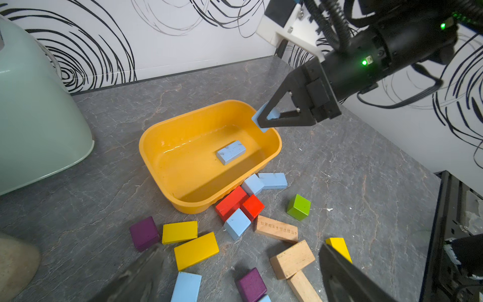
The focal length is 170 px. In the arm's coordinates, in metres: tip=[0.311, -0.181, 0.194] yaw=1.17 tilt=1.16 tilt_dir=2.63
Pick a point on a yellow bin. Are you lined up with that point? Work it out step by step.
Yellow bin: at (180, 144)
Going straight down, the gripper lands at: (206, 276)
Gap right in the picture ≈ -0.082 m
Gap up in the picture ≈ 0.212 m
Picture right, in the arm's axes = (cos(yaw), sin(yaw)) = (cos(1.17), sin(1.17)) = (0.390, 0.921)
Picture up, in the arm's axes = (-sin(yaw), cos(yaw)) = (-0.921, 0.390)
Move = gap right · picture right + gap up · picture up = -0.082 · (0.390, 0.921) + 0.212 · (-0.921, 0.390) = (-0.227, 0.007) m
Goal = tip + move = (0.311, -0.181) + (-0.227, 0.007) = (0.084, -0.174) m
Length of the move = √((-0.227)² + 0.007²) = 0.227 m
Lined up (within 0.02 m)? 0.227 ≥ 0.02, so no
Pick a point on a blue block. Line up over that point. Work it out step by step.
Blue block: at (188, 281)
Going straight down, the gripper lands at: (206, 276)
Gap right in the picture ≈ -0.024 m
Gap up in the picture ≈ -0.007 m
Picture right, in the arm's axes = (cos(yaw), sin(yaw)) = (cos(1.17), sin(1.17)) = (0.390, 0.921)
Picture up, in the arm's axes = (-sin(yaw), cos(yaw)) = (-0.921, 0.390)
Move = gap right · picture right + gap up · picture up = -0.024 · (0.390, 0.921) + (-0.007) · (-0.921, 0.390) = (-0.003, -0.025) m
Goal = tip + move = (0.311, -0.181) + (-0.003, -0.025) = (0.308, -0.206) m
Length of the move = √((-0.003)² + (-0.025)²) = 0.025 m
Lined up before the move (within 0.02 m)? 0.025 ≥ 0.02, so no
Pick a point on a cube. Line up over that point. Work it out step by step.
Cube: at (145, 234)
Going straight down, the gripper lands at: (206, 276)
Gap right in the picture ≈ -0.091 m
Gap up in the picture ≈ 0.041 m
Picture right, in the arm's axes = (cos(yaw), sin(yaw)) = (cos(1.17), sin(1.17)) = (0.390, 0.921)
Picture up, in the arm's axes = (-sin(yaw), cos(yaw)) = (-0.921, 0.390)
Move = gap right · picture right + gap up · picture up = -0.091 · (0.390, 0.921) + 0.041 · (-0.921, 0.390) = (-0.073, -0.068) m
Goal = tip + move = (0.311, -0.181) + (-0.073, -0.068) = (0.238, -0.249) m
Length of the move = √((-0.073)² + (-0.068)²) = 0.100 m
Lined up before the move (within 0.02 m)? 0.100 ≥ 0.02, so no
